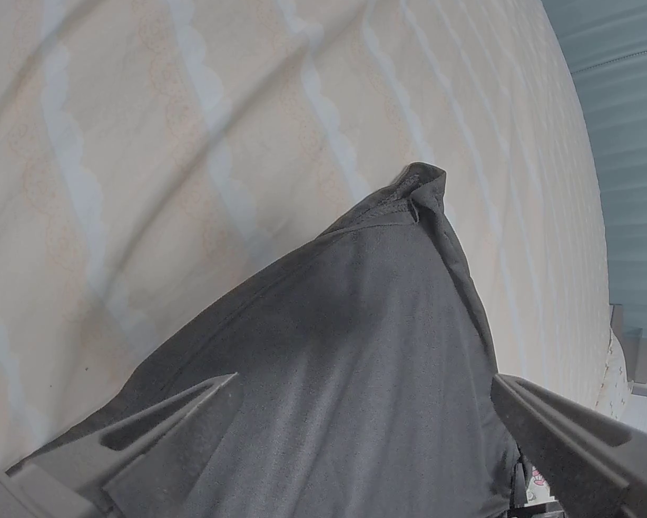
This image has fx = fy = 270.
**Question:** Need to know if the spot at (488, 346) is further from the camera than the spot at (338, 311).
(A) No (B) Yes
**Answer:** B

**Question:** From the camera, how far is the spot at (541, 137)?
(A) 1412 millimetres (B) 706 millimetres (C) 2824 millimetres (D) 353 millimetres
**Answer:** D

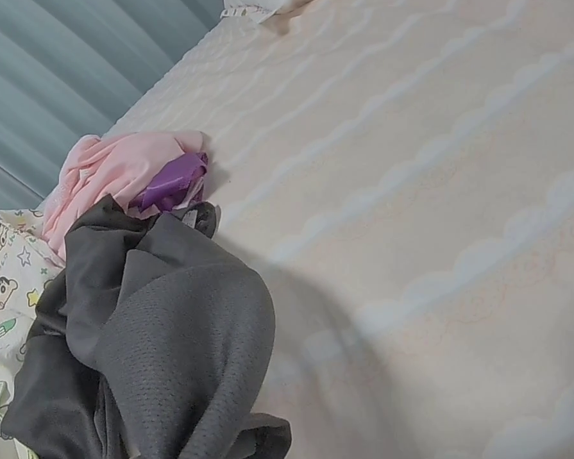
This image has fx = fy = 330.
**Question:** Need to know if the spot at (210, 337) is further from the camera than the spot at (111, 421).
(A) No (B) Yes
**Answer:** A

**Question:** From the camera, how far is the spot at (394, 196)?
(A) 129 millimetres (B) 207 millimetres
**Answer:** B

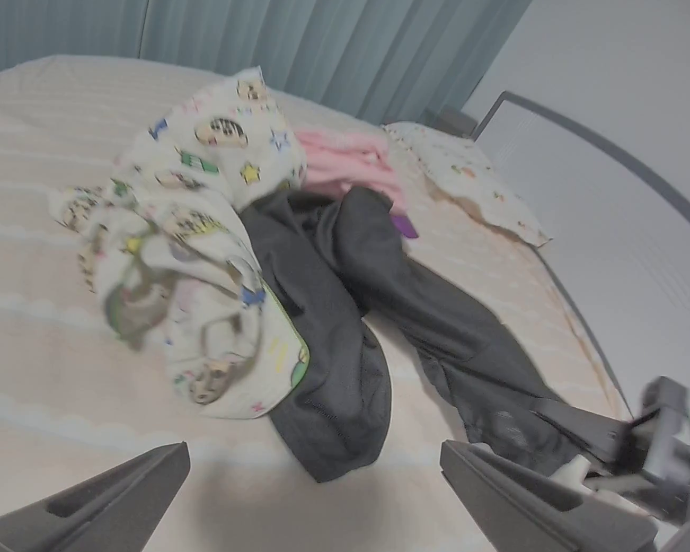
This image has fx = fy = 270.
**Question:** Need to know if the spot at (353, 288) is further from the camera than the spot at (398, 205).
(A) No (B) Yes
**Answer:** A

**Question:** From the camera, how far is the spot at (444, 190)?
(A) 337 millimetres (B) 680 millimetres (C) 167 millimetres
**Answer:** B

